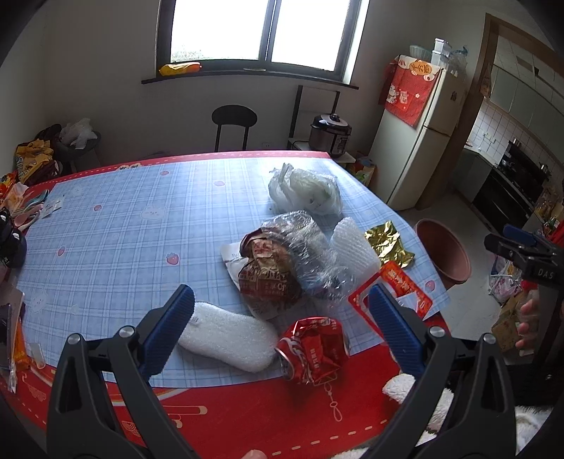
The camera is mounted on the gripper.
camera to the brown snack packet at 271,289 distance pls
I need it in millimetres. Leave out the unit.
294

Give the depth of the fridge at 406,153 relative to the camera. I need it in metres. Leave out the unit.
1.468

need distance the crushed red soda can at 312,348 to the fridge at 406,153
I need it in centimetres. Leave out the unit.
170.6

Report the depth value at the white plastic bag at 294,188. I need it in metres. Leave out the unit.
0.467

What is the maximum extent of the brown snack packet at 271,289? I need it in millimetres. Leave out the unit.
140

